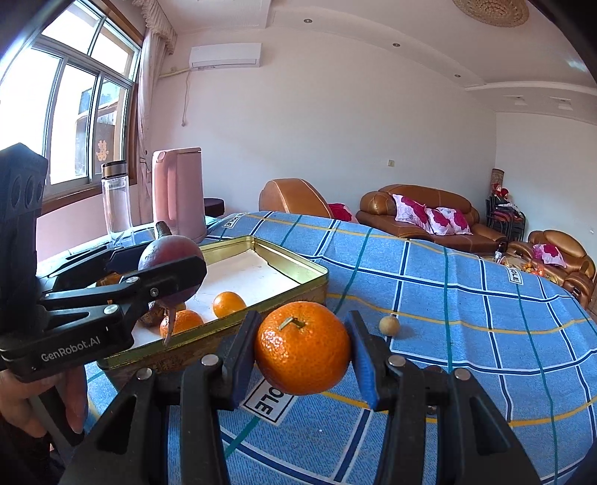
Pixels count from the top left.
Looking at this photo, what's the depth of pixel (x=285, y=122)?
That's 220 cm.
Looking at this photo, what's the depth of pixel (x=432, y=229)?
That's 214 cm.
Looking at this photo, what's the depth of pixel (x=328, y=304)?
That's 30 cm.
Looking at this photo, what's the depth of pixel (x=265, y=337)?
That's 9 cm.
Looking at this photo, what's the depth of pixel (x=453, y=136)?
That's 256 cm.
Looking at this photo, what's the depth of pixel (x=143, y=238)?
That's 48 cm.
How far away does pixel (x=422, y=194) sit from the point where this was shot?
About 255 cm.
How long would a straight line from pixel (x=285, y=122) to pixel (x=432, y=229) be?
Best guess: 196 cm.
